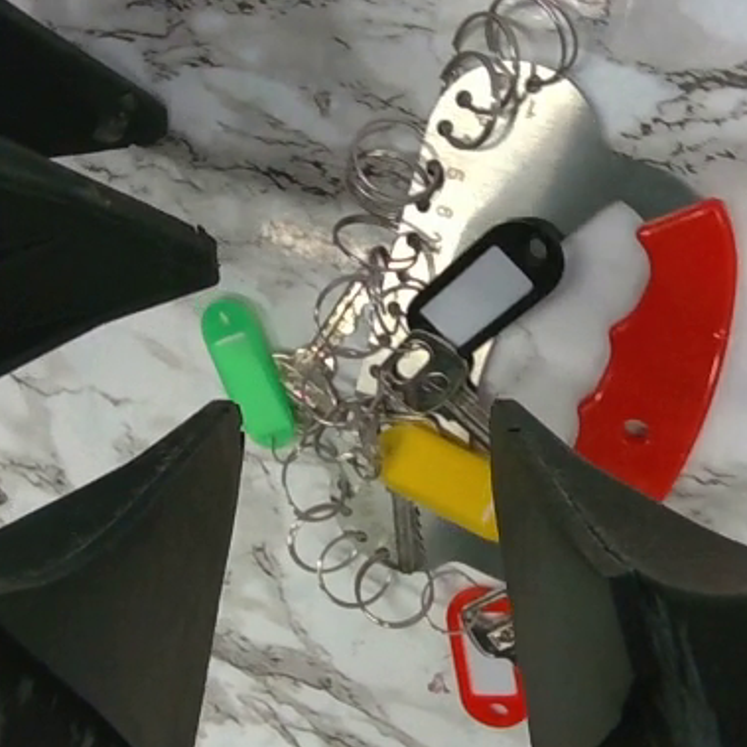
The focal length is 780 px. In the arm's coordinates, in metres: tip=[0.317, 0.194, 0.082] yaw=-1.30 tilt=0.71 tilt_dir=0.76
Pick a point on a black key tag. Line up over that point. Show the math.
Black key tag: at (485, 288)
Going straight down, the gripper lands at: (457, 334)
Error right in the picture: about 0.008 m
Error up in the picture: about 0.014 m
Picture right, in the arm's axes = (cos(yaw), sin(yaw)) = (cos(-1.30), sin(-1.30)) = (0.267, -0.964)
Picture up, in the arm's axes = (-sin(yaw), cos(yaw)) = (0.964, 0.267)
Move = error right * picture right + error up * picture up = 0.008 * (0.267, -0.964) + 0.014 * (0.964, 0.267) = (0.016, -0.004) m
Target = tip + move = (0.317, 0.194) + (0.016, -0.004) = (0.333, 0.190) m
Distance to move = sqrt(0.016^2 + (-0.004)^2) = 0.016 m
Lined up already (within 0.02 m)? 0.016 < 0.02, so yes
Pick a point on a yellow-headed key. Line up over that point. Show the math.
Yellow-headed key: at (438, 477)
Going straight down, the gripper lands at: (457, 334)
Error right in the picture: about -0.004 m
Error up in the picture: about -0.041 m
Picture right, in the arm's axes = (cos(yaw), sin(yaw)) = (cos(-1.30), sin(-1.30)) = (0.267, -0.964)
Picture up, in the arm's axes = (-sin(yaw), cos(yaw)) = (0.964, 0.267)
Move = error right * picture right + error up * picture up = -0.004 * (0.267, -0.964) + (-0.041) * (0.964, 0.267) = (-0.041, -0.007) m
Target = tip + move = (0.317, 0.194) + (-0.041, -0.007) = (0.276, 0.187) m
Distance to move = sqrt((-0.041)^2 + (-0.007)^2) = 0.042 m
Lined up already (within 0.02 m)? 0.042 >= 0.02, so no
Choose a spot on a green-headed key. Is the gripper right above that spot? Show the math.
Green-headed key: at (245, 367)
Going straight down, the gripper lands at: (457, 334)
Error right in the picture: about -0.067 m
Error up in the picture: about -0.017 m
Picture right, in the arm's axes = (cos(yaw), sin(yaw)) = (cos(-1.30), sin(-1.30)) = (0.267, -0.964)
Picture up, in the arm's axes = (-sin(yaw), cos(yaw)) = (0.964, 0.267)
Move = error right * picture right + error up * picture up = -0.067 * (0.267, -0.964) + (-0.017) * (0.964, 0.267) = (-0.034, 0.060) m
Target = tip + move = (0.317, 0.194) + (-0.034, 0.060) = (0.283, 0.254) m
Distance to move = sqrt((-0.034)^2 + 0.060^2) = 0.069 m
Lined up (within 0.02 m)? 0.069 >= 0.02, so no
